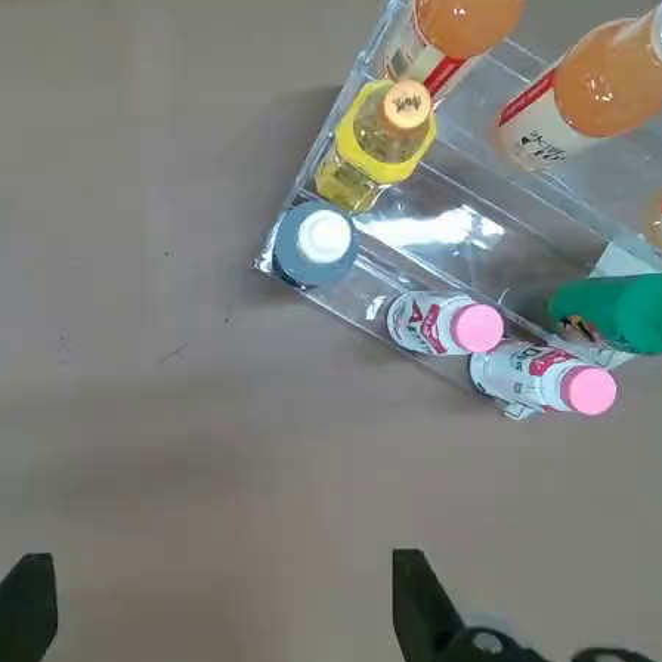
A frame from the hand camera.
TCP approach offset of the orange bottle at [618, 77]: 17.5 cm
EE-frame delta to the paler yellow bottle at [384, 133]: 8.4 cm right, 16.7 cm up, 21.6 cm forward
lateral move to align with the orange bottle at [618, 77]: 20.2 cm right
